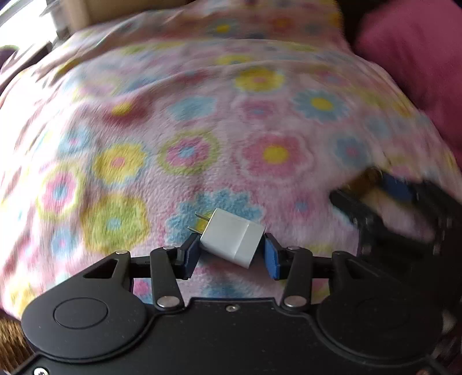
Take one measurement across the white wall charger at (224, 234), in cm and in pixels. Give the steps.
Actual span ≈ 2.9 cm
Edges: (216, 255), (233, 214)
Span in the image = √((233 - 216)² + (255 - 214)²) = 44 px
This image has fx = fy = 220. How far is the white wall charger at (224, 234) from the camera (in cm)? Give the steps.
Depth = focal length × actual span / span in the image = 220 × 2.9 / 44 = 14.5 cm
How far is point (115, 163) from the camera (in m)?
0.188
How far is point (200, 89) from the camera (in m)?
0.227
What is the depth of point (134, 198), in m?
0.173
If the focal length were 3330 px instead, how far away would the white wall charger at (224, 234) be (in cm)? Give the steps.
Depth = focal length × actual span / span in the image = 3330 × 2.9 / 44 = 219.5 cm
